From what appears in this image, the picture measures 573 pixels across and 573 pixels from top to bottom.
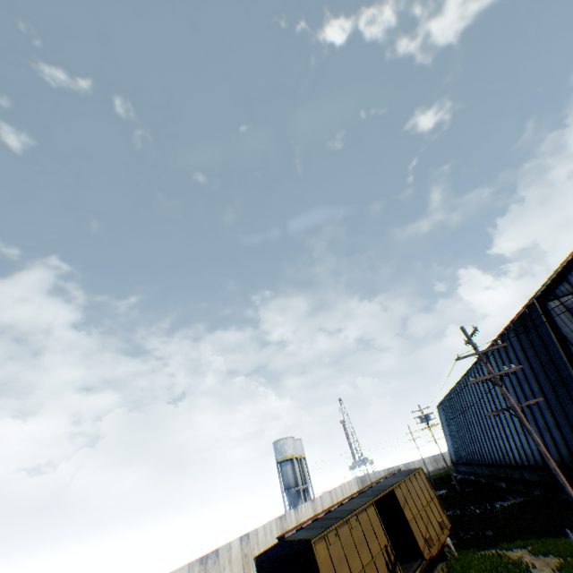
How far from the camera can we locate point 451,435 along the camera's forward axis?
49.3 m

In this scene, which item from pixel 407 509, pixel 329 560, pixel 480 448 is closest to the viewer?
pixel 329 560

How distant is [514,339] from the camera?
2273 centimetres

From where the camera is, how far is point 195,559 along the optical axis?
1214 centimetres

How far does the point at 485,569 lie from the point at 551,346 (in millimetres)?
13047

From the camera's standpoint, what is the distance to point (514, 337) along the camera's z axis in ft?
74.4

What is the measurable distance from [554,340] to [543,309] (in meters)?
2.35

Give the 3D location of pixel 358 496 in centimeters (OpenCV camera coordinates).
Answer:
(386, 1123, 1533)

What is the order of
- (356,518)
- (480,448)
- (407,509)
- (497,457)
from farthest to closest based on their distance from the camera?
(480,448), (497,457), (407,509), (356,518)

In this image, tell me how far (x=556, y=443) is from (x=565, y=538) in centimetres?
703

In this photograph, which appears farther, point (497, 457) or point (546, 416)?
point (497, 457)

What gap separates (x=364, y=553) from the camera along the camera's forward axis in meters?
11.8

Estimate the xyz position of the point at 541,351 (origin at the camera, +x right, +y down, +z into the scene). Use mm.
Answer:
(17281, 4404, 19438)

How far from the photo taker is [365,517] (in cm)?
1312

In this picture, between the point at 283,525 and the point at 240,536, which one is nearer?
the point at 240,536

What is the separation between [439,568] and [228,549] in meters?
11.2

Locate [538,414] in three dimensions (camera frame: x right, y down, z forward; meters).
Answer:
(18.54, 9.39, 21.08)

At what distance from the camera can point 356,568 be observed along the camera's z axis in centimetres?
1110

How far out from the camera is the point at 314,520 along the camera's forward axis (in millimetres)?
12766

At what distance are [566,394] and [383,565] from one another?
48.9 ft

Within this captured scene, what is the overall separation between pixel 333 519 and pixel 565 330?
716 inches

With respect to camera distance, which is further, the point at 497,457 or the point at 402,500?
the point at 497,457

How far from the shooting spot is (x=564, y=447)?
18.7m
